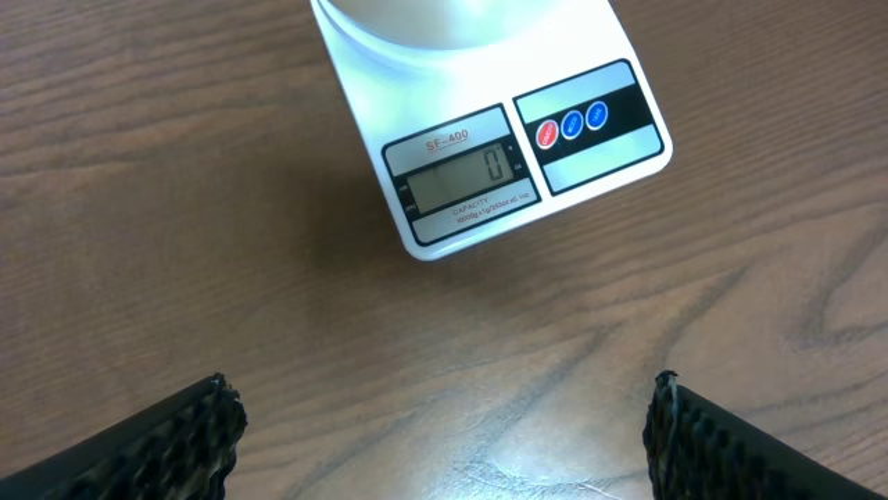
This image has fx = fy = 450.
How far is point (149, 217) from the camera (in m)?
0.240
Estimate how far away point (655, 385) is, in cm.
22.6
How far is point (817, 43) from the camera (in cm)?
26.6
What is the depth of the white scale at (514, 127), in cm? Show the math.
Real size ~ 15.0 cm
Edges: (362, 134), (623, 32)
Size in the image = sqrt((623 - 362)**2 + (134 - 32)**2) = 280 px
Depth = focal length * real size / size in the image = 450 * 15.0 / 280 = 24.1 cm
